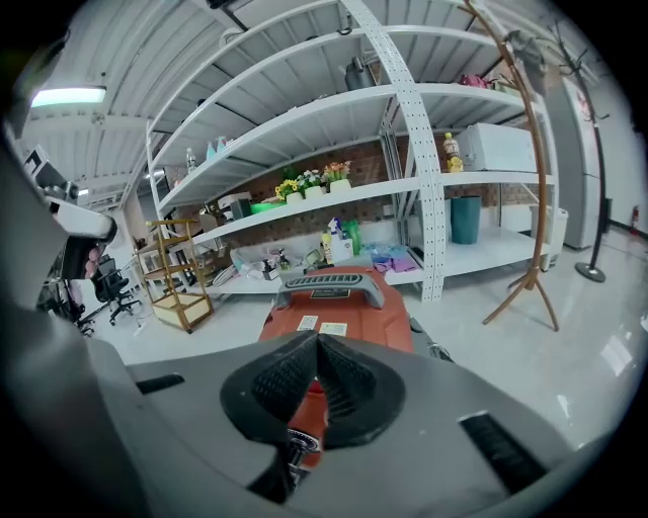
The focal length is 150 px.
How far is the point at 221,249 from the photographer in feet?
4.590

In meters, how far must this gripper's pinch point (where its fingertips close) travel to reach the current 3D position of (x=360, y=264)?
0.325

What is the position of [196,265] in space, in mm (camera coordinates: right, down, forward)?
(-950, 42, 1008)

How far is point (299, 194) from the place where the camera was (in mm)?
962

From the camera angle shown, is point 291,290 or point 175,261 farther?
point 175,261

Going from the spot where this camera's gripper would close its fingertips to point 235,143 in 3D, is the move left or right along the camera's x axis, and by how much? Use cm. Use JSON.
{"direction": "left", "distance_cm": 43.6}

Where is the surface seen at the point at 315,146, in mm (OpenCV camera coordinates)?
(-34, -848, 995)

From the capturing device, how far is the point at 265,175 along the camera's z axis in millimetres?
1314

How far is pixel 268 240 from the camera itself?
1559 mm

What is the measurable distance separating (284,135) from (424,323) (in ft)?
4.003

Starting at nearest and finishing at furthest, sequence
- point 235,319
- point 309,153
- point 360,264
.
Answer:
point 360,264, point 235,319, point 309,153

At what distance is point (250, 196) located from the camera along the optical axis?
1.340m

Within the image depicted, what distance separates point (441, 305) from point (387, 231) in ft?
2.391

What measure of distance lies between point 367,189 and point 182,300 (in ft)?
5.861

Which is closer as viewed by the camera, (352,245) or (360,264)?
(360,264)

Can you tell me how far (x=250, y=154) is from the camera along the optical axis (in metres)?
0.846

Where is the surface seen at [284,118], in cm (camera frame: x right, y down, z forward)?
(-16.3, -64.0, 54.4)

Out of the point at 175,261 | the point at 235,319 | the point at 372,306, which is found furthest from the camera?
the point at 175,261

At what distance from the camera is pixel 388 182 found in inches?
22.28

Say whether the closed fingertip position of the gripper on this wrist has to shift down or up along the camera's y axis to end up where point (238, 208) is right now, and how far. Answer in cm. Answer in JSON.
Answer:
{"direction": "up", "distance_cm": 35.1}

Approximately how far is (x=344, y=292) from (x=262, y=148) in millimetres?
1041

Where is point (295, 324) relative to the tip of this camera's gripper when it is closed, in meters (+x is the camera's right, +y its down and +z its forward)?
(-0.025, 0.031, 0.085)

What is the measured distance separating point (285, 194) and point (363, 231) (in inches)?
27.57

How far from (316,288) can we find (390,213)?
1223mm

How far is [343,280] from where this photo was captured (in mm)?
185

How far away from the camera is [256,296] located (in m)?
1.223
